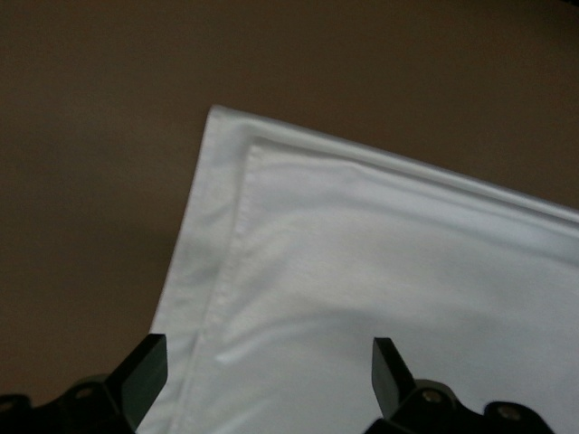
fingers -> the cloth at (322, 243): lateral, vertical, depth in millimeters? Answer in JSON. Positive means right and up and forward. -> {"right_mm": 35, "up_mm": 32, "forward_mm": 128}
